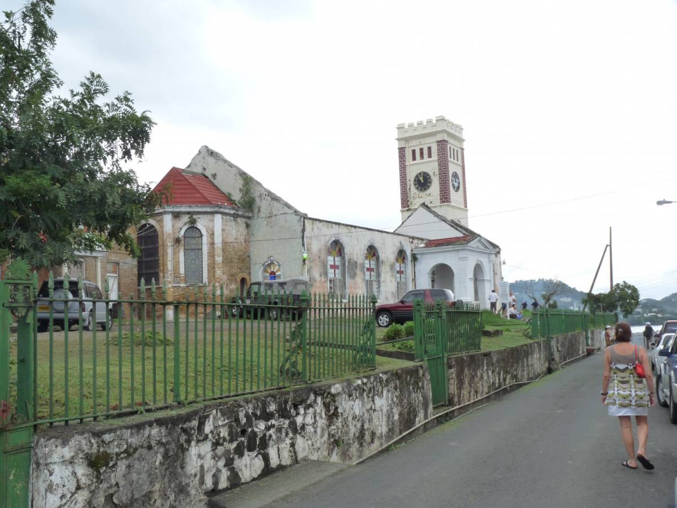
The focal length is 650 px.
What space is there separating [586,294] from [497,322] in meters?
26.7

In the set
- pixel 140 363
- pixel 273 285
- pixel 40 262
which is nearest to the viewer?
pixel 140 363

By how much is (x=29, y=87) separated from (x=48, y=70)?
608 millimetres

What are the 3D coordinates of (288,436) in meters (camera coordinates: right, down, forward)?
(-0.56, 2.03, 7.24)

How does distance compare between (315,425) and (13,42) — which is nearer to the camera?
(315,425)

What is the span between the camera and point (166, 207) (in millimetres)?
30672

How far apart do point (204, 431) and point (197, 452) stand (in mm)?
217

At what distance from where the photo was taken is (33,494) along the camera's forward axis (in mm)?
4492

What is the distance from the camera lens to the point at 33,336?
4691 mm

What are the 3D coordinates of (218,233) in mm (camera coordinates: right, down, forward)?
(-5735, -985, 31172)

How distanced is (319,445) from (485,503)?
8.03ft

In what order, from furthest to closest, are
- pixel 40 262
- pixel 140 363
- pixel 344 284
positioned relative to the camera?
pixel 344 284
pixel 40 262
pixel 140 363

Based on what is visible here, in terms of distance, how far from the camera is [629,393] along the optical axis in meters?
7.28

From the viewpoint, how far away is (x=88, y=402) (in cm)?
555

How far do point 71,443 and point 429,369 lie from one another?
27.1 ft

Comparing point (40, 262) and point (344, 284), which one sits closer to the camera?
point (40, 262)

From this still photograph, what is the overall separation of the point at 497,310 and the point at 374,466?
38655 millimetres

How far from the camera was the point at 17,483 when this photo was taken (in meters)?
4.45

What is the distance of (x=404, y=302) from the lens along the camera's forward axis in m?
26.7

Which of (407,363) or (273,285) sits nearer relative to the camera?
(407,363)

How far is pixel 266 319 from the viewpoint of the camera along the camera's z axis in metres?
7.49

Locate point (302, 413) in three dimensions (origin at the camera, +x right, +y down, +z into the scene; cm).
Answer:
(-42, 186, 759)

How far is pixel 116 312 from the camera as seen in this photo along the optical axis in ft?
18.6
